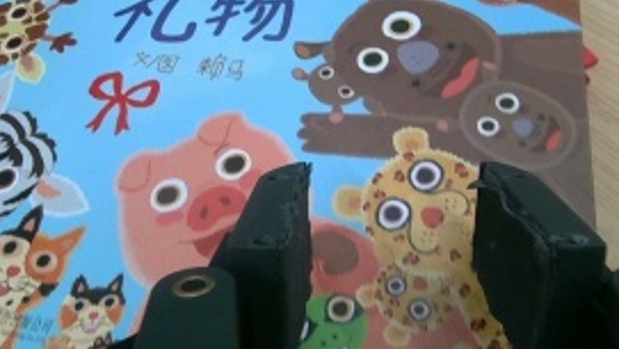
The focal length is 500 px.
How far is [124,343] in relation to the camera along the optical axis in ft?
0.225

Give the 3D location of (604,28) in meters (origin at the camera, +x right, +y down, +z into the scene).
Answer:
(0.103, -0.051, 0.164)

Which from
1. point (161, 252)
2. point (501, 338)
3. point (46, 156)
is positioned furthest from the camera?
point (46, 156)

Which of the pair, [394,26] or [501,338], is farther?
[394,26]

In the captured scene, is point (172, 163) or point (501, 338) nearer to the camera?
point (501, 338)

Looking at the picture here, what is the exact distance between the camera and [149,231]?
12.9 centimetres

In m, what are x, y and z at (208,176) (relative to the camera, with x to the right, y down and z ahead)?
(-0.026, 0.001, 0.134)

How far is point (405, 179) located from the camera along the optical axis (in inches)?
4.88

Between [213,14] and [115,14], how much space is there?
35mm

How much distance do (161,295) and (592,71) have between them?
0.153m

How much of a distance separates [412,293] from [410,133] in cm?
4.3

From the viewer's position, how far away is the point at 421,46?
0.475 feet

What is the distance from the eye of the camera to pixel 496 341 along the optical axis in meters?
0.102

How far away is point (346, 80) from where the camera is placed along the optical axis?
0.468 ft

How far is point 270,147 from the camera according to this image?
5.33 inches

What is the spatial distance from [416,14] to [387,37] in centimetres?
1.3

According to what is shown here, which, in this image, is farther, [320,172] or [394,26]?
[394,26]

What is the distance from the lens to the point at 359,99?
139 millimetres

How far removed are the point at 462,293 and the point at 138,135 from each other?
0.097 m

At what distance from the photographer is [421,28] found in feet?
0.487

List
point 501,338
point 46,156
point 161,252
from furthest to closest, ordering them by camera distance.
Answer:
point 46,156 > point 161,252 > point 501,338

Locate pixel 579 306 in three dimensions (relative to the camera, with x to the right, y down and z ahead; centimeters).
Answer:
(3.8, 1.9, 6.7)
